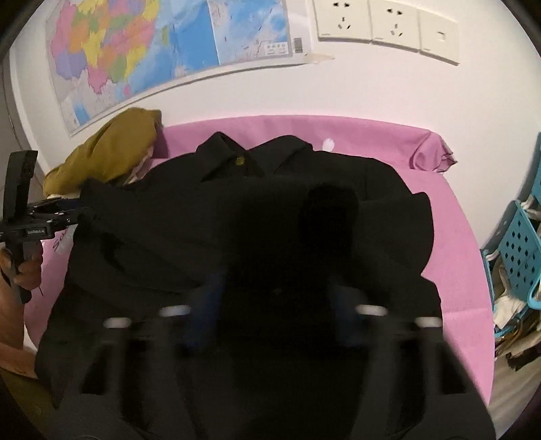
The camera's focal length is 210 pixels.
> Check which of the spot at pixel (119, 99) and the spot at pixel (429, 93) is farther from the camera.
The spot at pixel (119, 99)
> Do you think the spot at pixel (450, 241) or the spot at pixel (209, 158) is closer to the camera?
The spot at pixel (450, 241)
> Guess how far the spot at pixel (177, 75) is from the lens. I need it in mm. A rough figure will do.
315 mm
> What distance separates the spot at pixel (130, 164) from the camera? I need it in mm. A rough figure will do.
305 mm
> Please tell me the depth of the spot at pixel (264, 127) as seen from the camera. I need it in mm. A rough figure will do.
354 mm
